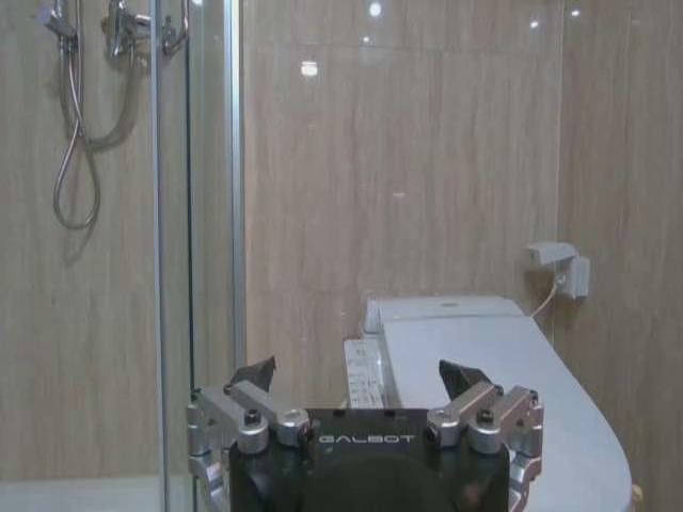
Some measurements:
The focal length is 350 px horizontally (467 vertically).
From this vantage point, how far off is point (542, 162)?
117.9 cm
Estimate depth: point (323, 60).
111.6 cm
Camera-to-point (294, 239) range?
111.6 cm
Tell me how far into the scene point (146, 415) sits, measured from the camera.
107.4 cm
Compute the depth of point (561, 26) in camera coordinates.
118.0 cm
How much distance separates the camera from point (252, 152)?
110.3 cm
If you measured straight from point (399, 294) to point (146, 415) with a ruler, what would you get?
84.3 cm
